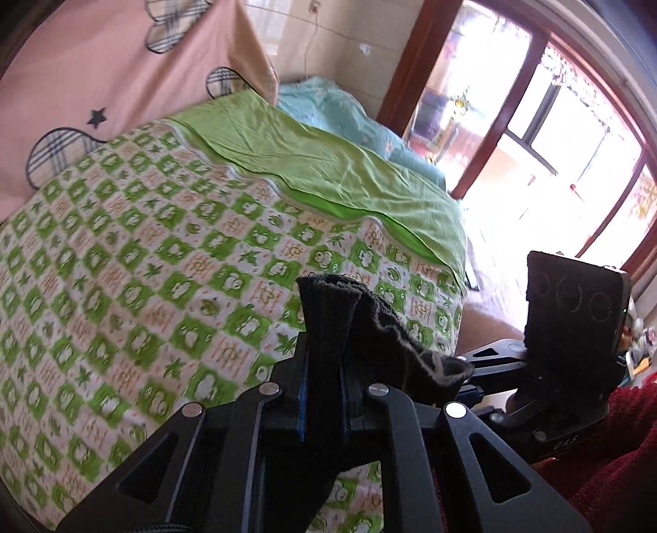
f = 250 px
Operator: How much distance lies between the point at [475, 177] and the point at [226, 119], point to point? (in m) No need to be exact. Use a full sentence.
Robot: The vector from the point at [475, 177] to the point at [226, 119] has a length of 1.85 metres.
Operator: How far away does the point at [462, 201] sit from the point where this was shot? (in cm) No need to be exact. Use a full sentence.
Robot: The camera is separated from the point at [462, 201] by 176 centimetres.
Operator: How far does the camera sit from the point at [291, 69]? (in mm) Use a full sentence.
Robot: The range from the camera to the point at [291, 69] is 963 millimetres.
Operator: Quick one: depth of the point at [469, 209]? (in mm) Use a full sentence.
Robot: The point at [469, 209] sits 1701 millimetres from the camera.
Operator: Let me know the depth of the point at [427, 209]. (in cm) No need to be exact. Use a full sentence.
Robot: Looking through the camera, the point at [427, 209] is about 47 centimetres away.
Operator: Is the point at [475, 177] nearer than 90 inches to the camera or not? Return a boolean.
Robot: true
